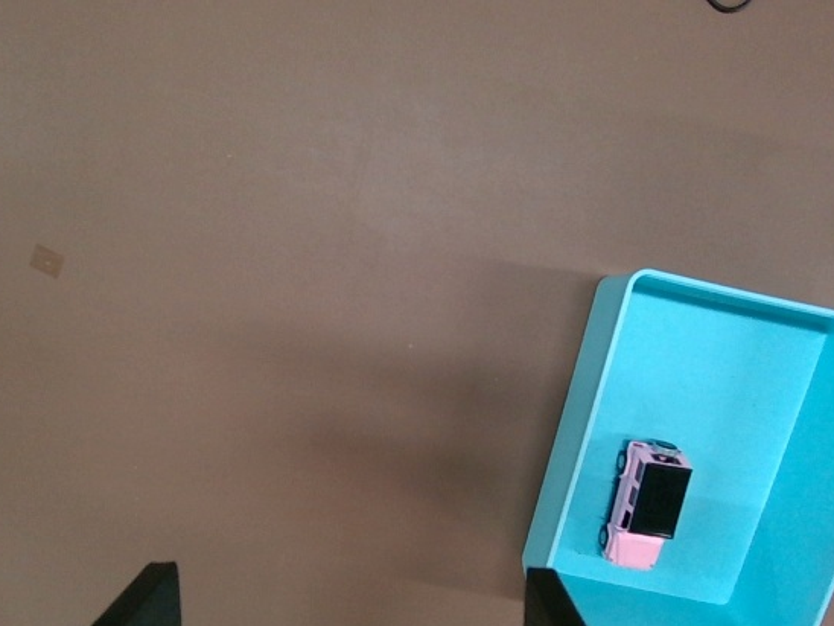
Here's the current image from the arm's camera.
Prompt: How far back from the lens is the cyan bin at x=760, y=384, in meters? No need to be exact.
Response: Roughly 0.55 m.

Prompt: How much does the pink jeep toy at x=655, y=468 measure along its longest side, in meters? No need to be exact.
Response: Probably 0.12 m.

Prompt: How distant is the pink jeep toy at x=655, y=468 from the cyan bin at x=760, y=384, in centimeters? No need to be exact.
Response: Roughly 14 cm in a straight line.

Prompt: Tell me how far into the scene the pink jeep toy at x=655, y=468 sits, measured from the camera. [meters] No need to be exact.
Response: 0.53 m from the camera.

